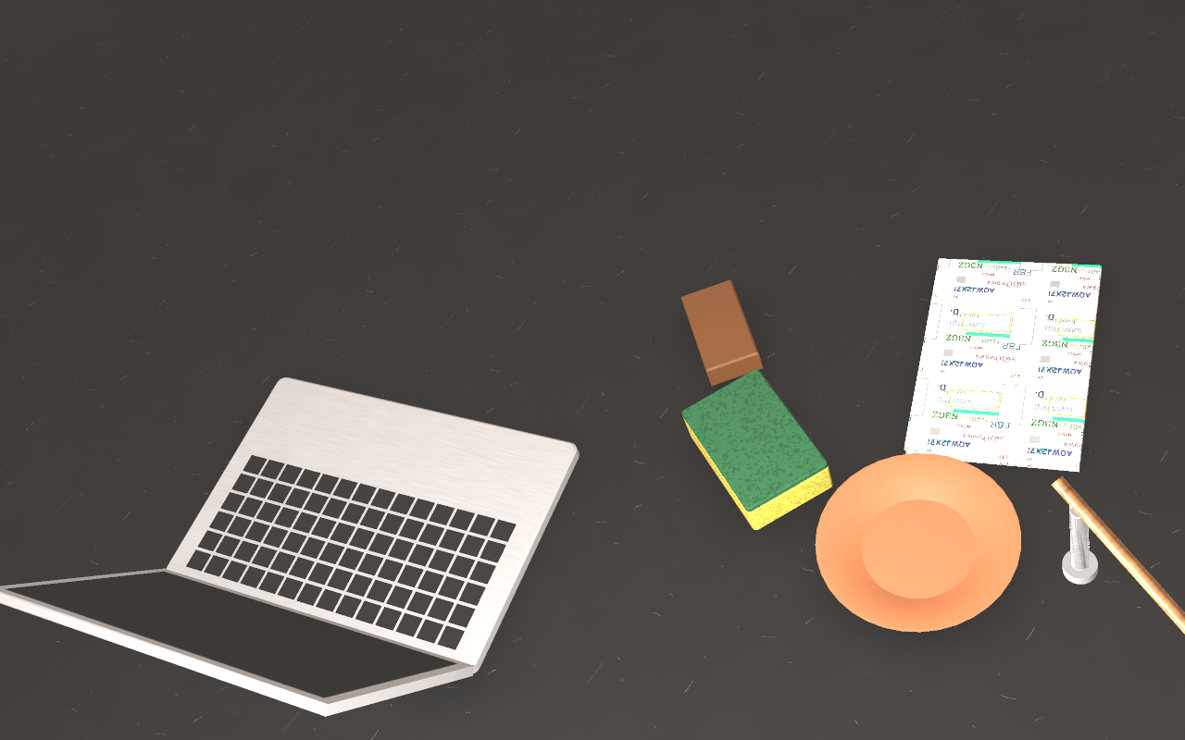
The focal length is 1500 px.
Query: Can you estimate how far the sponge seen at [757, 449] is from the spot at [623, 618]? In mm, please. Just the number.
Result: 162
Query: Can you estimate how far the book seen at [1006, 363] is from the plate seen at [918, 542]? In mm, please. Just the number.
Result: 164
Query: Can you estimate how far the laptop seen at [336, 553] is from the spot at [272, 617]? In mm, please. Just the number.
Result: 83
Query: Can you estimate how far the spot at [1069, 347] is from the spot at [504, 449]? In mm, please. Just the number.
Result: 450
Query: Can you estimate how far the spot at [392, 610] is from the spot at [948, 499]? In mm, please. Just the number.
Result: 429
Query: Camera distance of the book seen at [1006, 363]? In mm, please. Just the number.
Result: 1141
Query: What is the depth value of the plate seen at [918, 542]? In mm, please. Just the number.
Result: 1081
